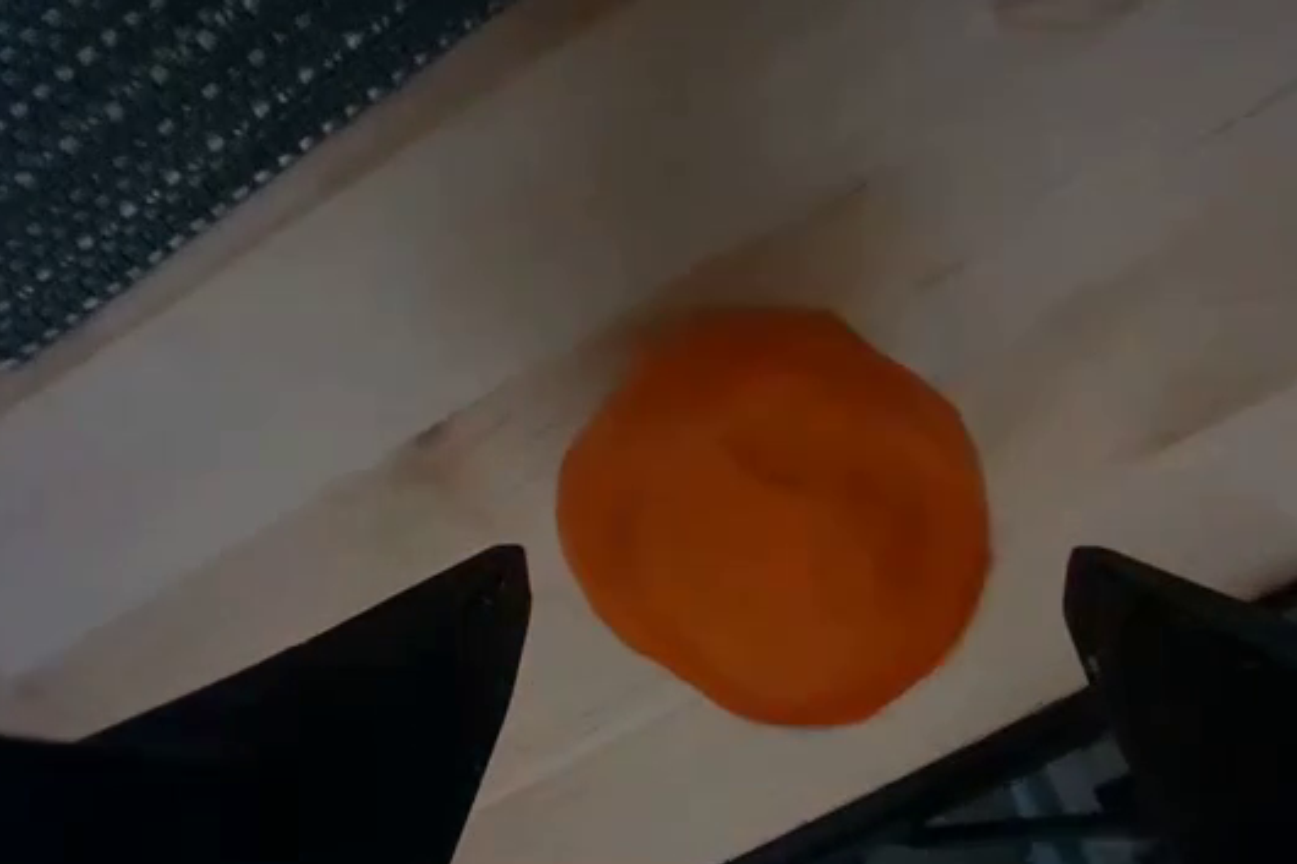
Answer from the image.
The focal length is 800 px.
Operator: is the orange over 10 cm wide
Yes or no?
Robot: no
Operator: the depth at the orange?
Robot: The depth of the orange is 11.2 cm.
